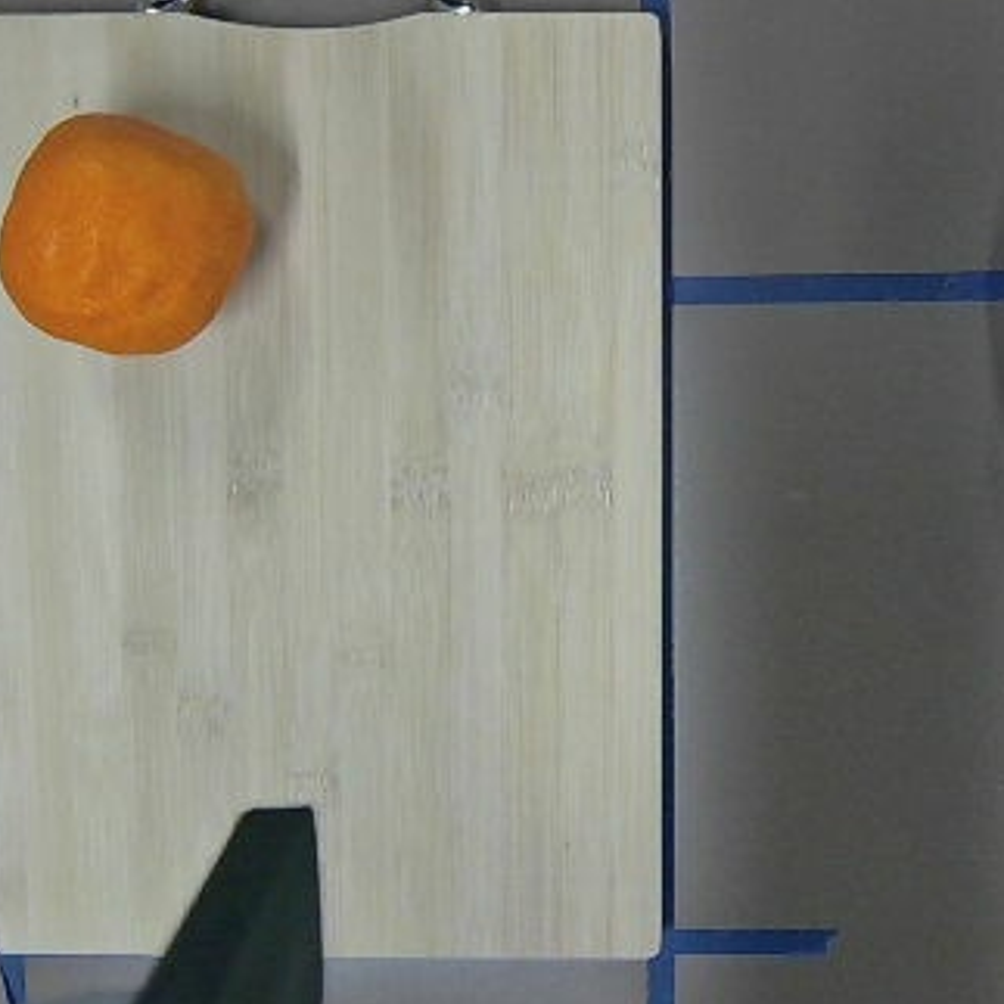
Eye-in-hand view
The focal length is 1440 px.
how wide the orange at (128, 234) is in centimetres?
7.1
